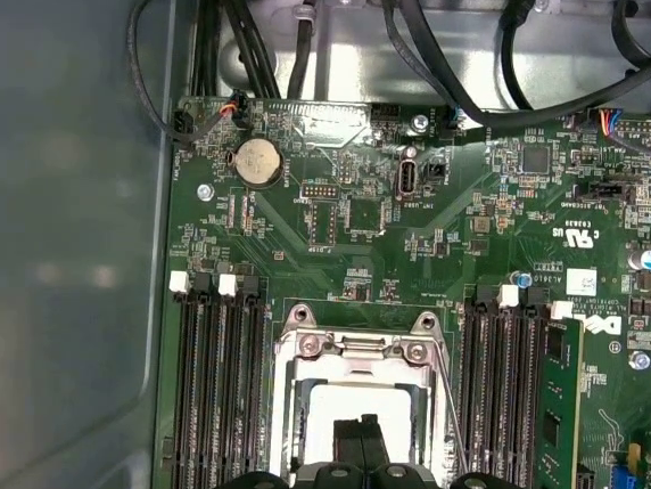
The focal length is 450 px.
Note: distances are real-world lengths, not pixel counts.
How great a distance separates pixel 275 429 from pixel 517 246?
132mm

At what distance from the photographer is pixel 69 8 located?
13.5 centimetres

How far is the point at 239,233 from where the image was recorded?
8.01 inches

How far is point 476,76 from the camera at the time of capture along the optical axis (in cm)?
21.6

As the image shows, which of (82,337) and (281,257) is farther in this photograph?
(281,257)

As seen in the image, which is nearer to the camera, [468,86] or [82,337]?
[82,337]

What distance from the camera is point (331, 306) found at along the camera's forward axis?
19.9cm

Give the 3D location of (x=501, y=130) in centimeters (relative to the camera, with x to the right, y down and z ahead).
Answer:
(7.8, -5.1, 20.0)

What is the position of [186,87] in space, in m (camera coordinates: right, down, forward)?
(-0.066, -0.075, 0.217)

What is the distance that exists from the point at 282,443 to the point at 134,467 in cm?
6.4

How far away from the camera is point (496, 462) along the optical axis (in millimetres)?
190

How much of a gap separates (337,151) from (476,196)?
6.5 cm

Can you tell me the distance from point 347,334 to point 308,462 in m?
0.056

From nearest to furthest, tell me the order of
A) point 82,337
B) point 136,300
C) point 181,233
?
point 82,337
point 136,300
point 181,233

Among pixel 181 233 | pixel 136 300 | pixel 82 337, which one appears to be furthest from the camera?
pixel 181 233

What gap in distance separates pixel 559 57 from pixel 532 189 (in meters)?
0.070

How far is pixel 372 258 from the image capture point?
0.656 feet

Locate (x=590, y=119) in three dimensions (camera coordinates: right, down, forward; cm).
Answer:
(11.4, -5.4, 19.3)

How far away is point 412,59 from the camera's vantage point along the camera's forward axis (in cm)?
14.8

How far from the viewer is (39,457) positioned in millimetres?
129

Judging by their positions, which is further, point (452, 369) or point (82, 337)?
point (452, 369)

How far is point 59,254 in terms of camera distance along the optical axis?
0.135m

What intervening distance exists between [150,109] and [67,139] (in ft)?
0.146
